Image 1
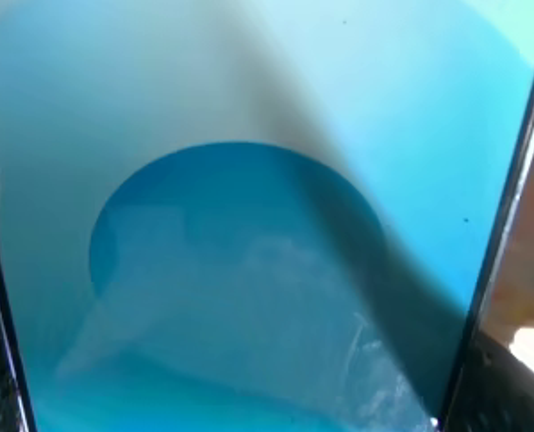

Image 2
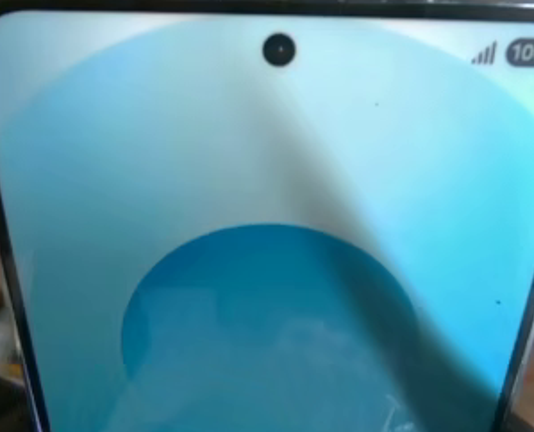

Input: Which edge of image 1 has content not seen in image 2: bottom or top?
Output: Bottom
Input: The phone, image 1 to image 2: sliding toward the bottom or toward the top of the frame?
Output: Toward the bottom
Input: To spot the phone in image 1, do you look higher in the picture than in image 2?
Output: Yes
